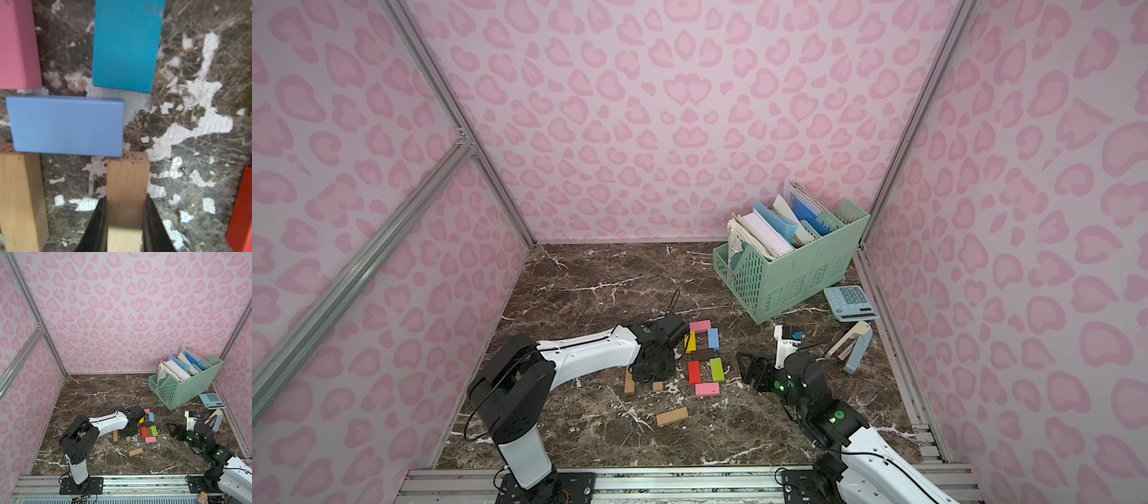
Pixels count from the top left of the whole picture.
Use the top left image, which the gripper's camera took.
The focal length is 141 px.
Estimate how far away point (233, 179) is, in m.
0.097
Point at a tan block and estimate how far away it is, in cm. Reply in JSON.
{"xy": [15, 201], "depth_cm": 8.9}
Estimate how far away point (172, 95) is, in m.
0.083
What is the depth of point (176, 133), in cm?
8.9
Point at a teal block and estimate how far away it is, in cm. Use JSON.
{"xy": [127, 43], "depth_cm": 6.3}
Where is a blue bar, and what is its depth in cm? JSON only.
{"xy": [65, 125], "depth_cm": 7.4}
